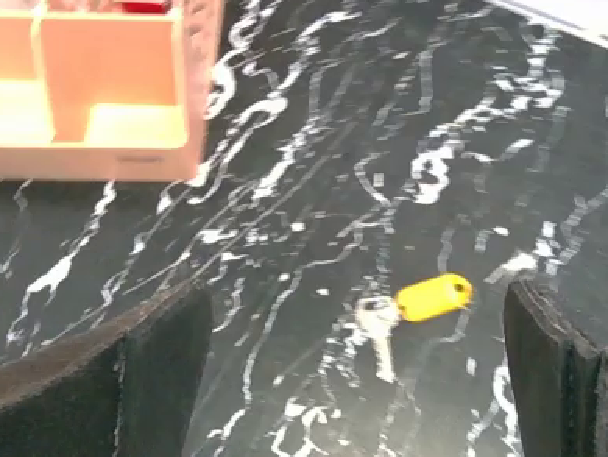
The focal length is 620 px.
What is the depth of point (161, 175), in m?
0.408
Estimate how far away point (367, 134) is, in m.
0.442
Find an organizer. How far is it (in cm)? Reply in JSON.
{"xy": [72, 89], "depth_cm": 40.2}
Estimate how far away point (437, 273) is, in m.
0.397
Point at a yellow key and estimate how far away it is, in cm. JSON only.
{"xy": [440, 294], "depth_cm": 38.5}
